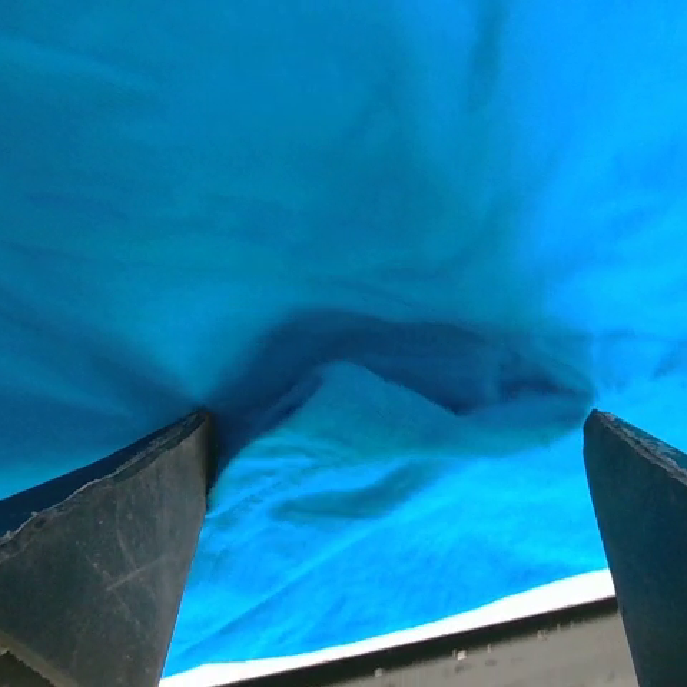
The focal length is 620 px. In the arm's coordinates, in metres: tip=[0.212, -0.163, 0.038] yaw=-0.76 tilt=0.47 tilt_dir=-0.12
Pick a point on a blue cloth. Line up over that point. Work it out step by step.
Blue cloth: pixel (390, 225)
Going straight down, the gripper lands at: (381, 401)
Offset right in the picture ≈ 0.005 m
Offset up in the picture ≈ 0.046 m
Picture right, in the arm's axes = (cos(yaw), sin(yaw)) = (cos(-0.76), sin(-0.76)) = (0.725, -0.689)
Picture up, in the arm's axes = (-sin(yaw), cos(yaw)) = (0.689, 0.725)
Move = offset right × picture right + offset up × picture up = 0.005 × (0.725, -0.689) + 0.046 × (0.689, 0.725) = (0.035, 0.030) m
Goal = tip + move = (0.212, -0.163) + (0.035, 0.030) = (0.247, -0.133) m
Distance to move = √(0.035² + 0.030²) = 0.046 m
Lined up to begin with (within 0.02 m)? 0.046 ≥ 0.02, so no
